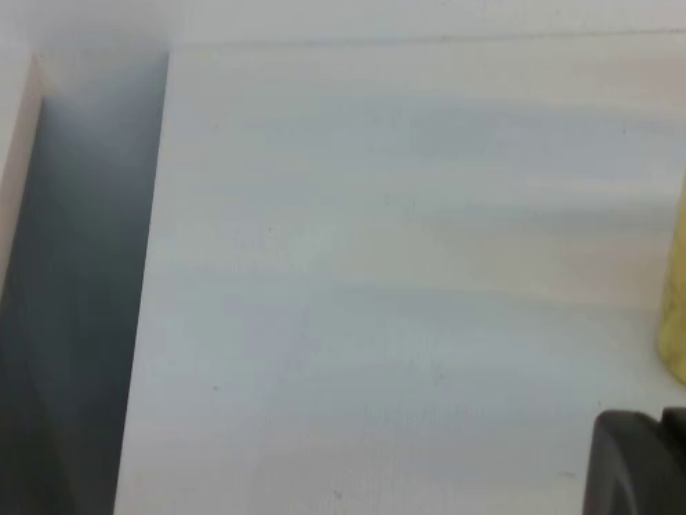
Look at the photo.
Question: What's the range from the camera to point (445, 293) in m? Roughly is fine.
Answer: 0.39

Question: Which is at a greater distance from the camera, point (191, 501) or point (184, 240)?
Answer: point (184, 240)

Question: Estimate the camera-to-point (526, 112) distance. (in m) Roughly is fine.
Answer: 0.52

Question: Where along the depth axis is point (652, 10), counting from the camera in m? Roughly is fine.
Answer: 0.61

